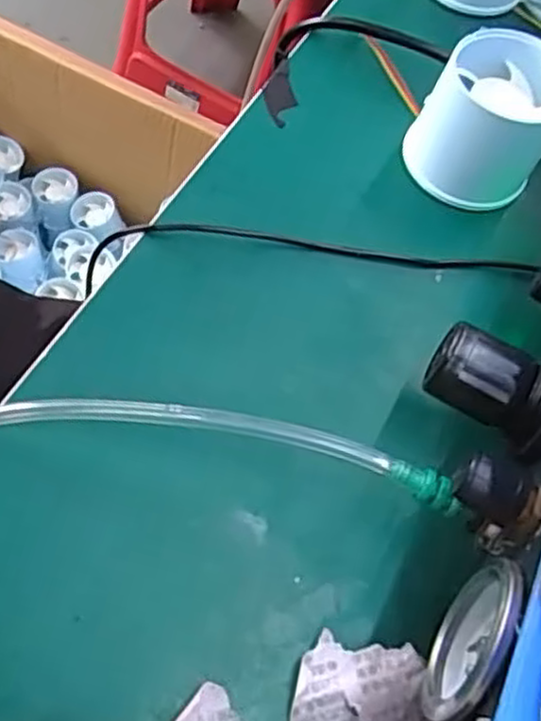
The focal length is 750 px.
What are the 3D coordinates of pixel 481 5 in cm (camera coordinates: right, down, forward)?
(10.6, -18.0, 37.4)

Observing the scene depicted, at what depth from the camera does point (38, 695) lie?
21.6 cm

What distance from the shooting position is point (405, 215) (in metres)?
0.32

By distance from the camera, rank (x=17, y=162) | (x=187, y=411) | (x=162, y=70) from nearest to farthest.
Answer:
(x=187, y=411) < (x=17, y=162) < (x=162, y=70)

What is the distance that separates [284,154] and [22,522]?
18.9cm

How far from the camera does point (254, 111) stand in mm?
330

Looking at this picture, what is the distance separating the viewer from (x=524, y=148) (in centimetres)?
29.9

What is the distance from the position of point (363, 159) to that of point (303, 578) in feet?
0.60

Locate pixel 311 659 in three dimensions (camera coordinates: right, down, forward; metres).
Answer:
(0.011, 0.087, 0.229)

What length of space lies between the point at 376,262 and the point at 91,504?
14.7 cm

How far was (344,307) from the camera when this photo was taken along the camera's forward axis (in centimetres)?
29.6

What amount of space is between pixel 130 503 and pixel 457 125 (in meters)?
0.19

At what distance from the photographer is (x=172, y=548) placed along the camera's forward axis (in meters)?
0.24

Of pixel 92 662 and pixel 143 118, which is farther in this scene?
pixel 143 118

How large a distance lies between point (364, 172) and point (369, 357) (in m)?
0.09

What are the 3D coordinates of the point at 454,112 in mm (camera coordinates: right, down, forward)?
(73, -99, 297)

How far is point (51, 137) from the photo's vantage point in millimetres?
832

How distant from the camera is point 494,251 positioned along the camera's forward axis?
1.046ft

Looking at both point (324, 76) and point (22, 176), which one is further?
point (22, 176)

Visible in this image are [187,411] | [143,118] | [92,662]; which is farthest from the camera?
[143,118]

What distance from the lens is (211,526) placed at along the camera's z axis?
0.25m

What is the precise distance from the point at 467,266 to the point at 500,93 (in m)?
0.07
